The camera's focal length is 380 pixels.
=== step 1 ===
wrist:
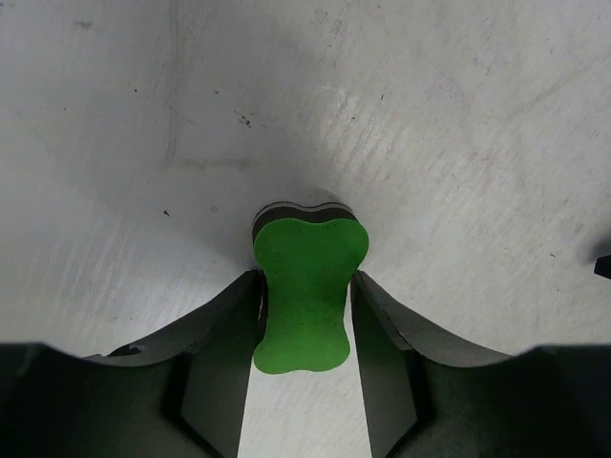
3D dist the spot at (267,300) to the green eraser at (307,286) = 1.6cm
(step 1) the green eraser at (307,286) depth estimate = 13.6cm
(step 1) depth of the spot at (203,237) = 13.8cm
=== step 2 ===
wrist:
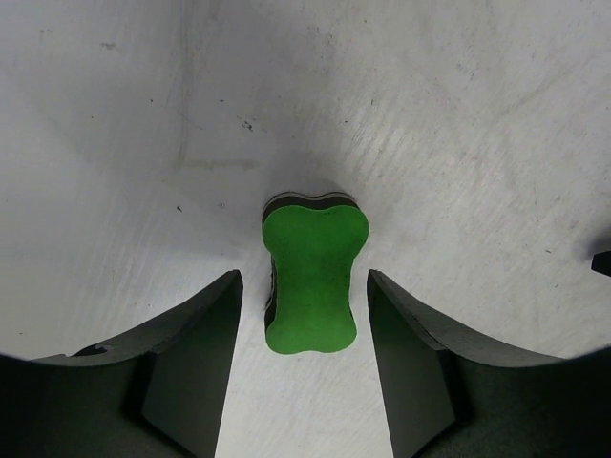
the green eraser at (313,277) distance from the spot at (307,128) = 5.6cm
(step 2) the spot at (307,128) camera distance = 13.8cm
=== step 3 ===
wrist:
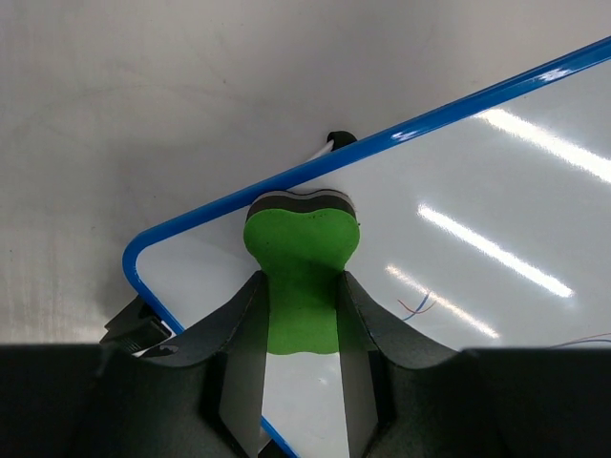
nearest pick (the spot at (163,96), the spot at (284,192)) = The spot at (284,192)
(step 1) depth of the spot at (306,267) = 13.2cm
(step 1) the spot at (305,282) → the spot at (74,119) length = 9.0cm
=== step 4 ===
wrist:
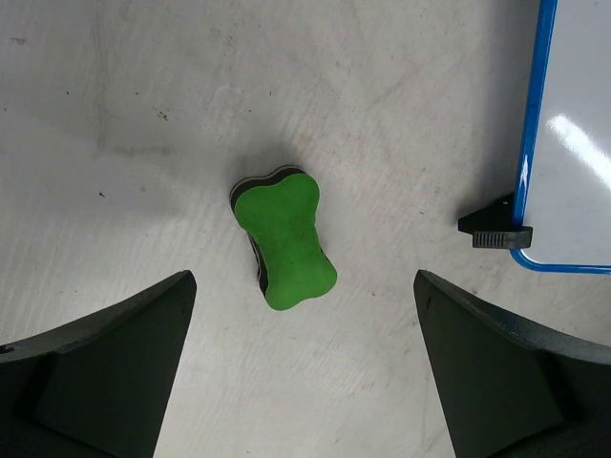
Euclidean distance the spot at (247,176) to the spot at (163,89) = 5.1cm
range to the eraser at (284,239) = 17.7cm
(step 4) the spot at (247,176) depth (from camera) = 17.6cm
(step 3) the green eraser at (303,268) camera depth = 13.4cm
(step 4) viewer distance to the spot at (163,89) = 14.8cm
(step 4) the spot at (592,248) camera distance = 20.6cm
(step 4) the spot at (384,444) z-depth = 33.2cm
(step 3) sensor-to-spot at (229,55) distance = 18.5cm
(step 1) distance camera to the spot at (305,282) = 13.5cm
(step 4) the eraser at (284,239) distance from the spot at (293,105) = 6.1cm
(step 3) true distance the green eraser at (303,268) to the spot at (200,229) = 4.4cm
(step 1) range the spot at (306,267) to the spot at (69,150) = 8.5cm
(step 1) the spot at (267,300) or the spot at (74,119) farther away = The spot at (267,300)
